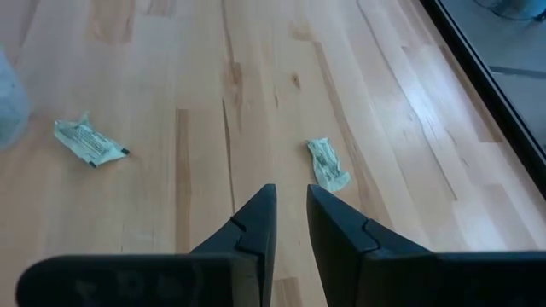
quick check: the spot at 234,207 or the spot at 256,222 closer to cam? Answer in a sentence.
The spot at 256,222 is in front.
As seen in the photo, which lies farther from the camera: the spot at 516,76 or the spot at 386,42? Tell me briefly.
Farther: the spot at 516,76
closer one? the spot at 257,24 / the spot at 416,26
Answer in a sentence.
That's the spot at 257,24.
Is it more than 100 millimeters from the camera to the spot at 97,94? Return a boolean.
true
what's the real distance the spot at 256,222 to the spot at 386,42
I need it in millimeters. No need to be exact. Tell me briefly.
Best guess: 402 millimeters.
